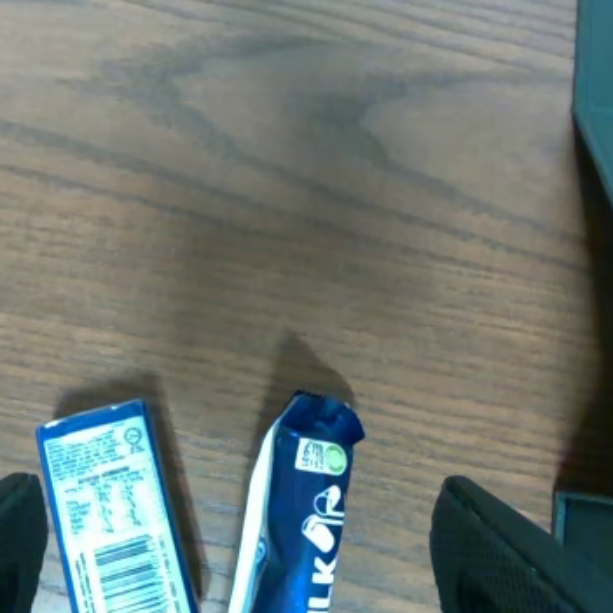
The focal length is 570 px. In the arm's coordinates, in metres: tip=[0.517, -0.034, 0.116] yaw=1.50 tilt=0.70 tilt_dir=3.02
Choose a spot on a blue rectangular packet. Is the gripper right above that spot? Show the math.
Blue rectangular packet: pixel (306, 458)
Where the gripper would land: (218, 473)
Offset right in the image ~ 0.029 m
Offset up in the image ~ 0.006 m
Image right, in the arm's axes = (cos(yaw), sin(yaw)) = (cos(1.50), sin(1.50)) = (0.071, 0.997)
Image up, in the arm's axes = (-sin(yaw), cos(yaw)) = (-0.997, 0.071)
Move = offset right * image right + offset up * image up = 0.029 * (0.071, 0.997) + 0.006 * (-0.997, 0.071) = (-0.004, 0.029) m
Target = tip + move = (0.517, -0.034) + (-0.004, 0.029) = (0.513, -0.005) m
Distance to move = sqrt((-0.004)**2 + 0.029**2) = 0.029 m
Lined up (within 0.02 m)? 0.029 >= 0.02, so no
